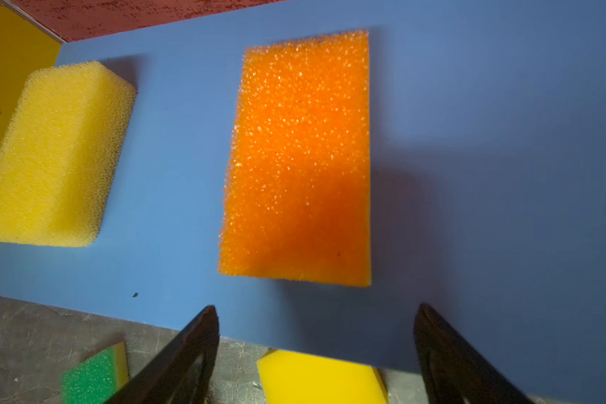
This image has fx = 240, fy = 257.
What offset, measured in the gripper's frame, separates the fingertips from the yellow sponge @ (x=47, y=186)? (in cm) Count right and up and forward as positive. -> (-15.8, 2.4, 6.2)
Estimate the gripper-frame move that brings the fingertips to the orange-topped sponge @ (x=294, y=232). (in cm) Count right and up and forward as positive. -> (-0.9, 2.3, 2.5)
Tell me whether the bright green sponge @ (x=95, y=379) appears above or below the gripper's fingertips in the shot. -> Below
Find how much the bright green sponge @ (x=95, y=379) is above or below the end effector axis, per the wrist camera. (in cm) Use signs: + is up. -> -20.9
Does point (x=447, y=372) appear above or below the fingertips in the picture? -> Below
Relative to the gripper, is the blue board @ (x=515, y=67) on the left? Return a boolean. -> False
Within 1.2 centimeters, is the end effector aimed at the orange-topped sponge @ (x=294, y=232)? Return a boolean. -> False
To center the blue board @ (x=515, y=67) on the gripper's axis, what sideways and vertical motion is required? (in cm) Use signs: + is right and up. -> (9.9, 8.4)
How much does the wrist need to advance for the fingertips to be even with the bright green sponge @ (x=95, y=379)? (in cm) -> 8.3
